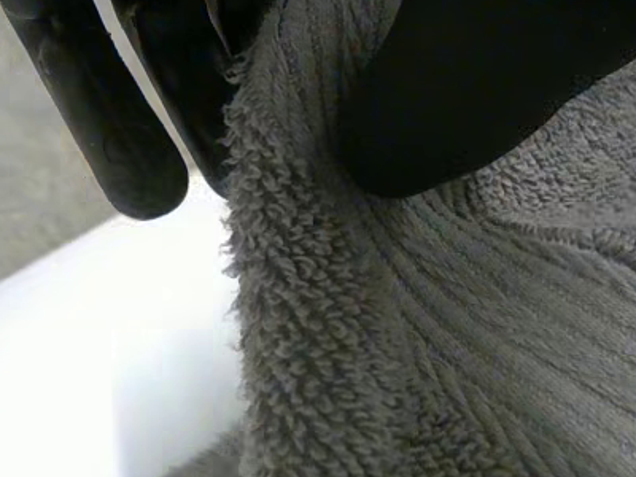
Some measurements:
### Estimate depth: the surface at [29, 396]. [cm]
Looks like 34.2 centimetres.

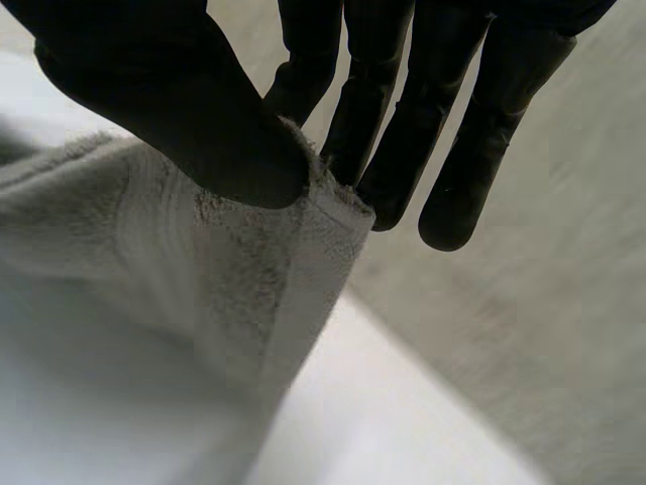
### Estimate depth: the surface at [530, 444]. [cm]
Looks like 62.2 centimetres.

